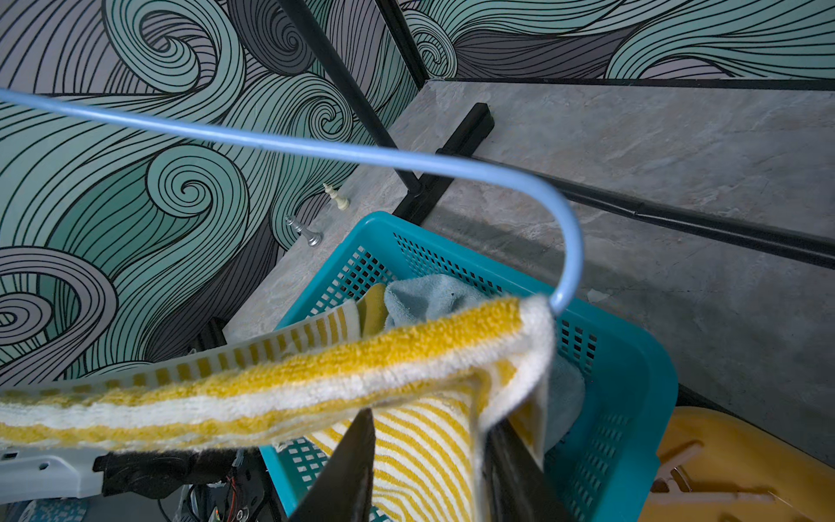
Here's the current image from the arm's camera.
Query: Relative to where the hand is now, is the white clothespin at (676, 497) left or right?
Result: Right
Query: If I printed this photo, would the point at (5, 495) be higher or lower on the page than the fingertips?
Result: Lower
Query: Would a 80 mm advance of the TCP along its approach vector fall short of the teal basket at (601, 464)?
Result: No
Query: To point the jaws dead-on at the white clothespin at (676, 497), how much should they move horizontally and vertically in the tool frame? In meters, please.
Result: Right by 0.184 m / down by 0.155 m
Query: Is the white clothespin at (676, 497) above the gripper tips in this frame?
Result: No
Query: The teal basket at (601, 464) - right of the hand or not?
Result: Yes
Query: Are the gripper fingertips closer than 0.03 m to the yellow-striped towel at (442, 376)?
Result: Yes
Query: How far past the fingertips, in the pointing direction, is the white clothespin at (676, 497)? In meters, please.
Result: 0.058 m
